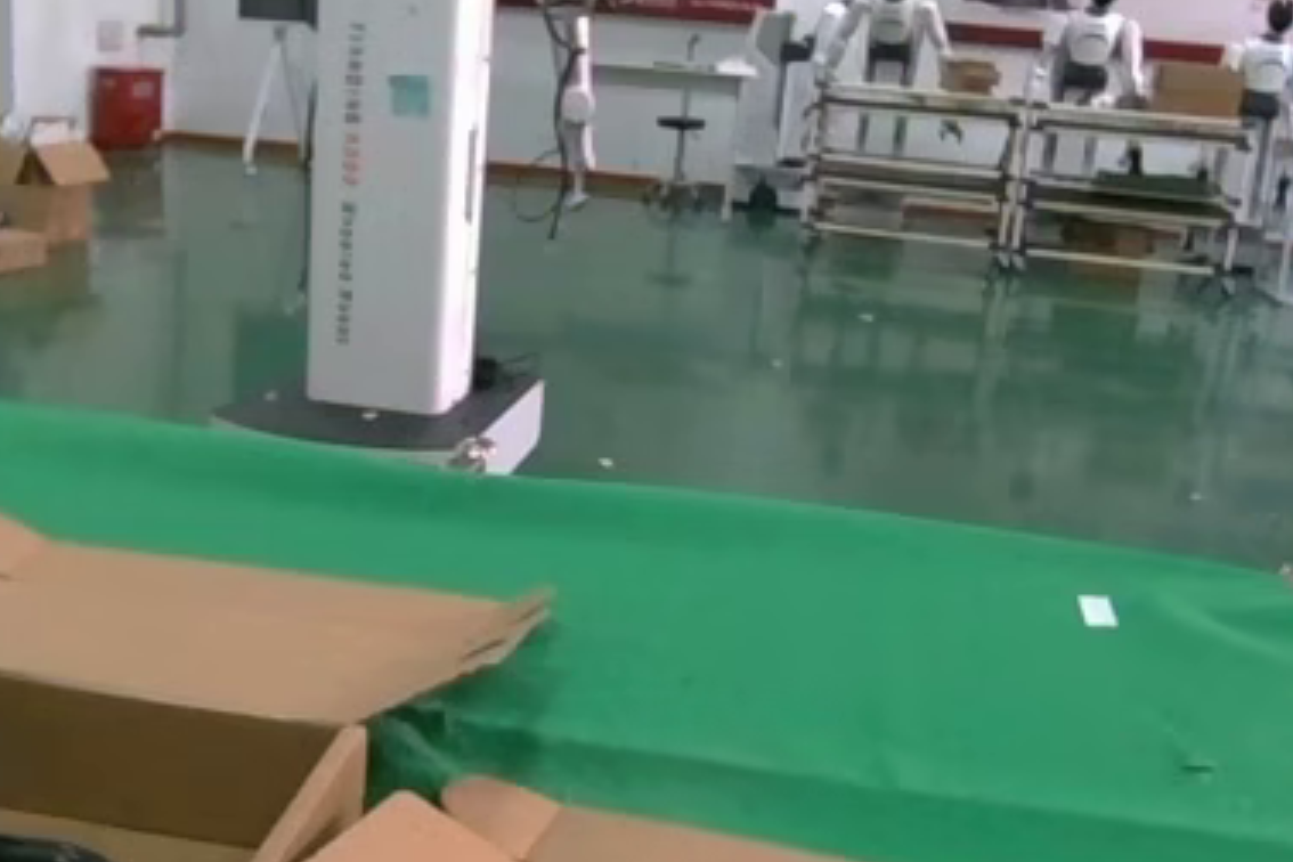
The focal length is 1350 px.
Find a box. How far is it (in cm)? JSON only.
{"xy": [1192, 87], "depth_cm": 605.7}
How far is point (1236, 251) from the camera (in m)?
6.102
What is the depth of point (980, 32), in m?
6.524
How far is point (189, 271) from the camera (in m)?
4.804
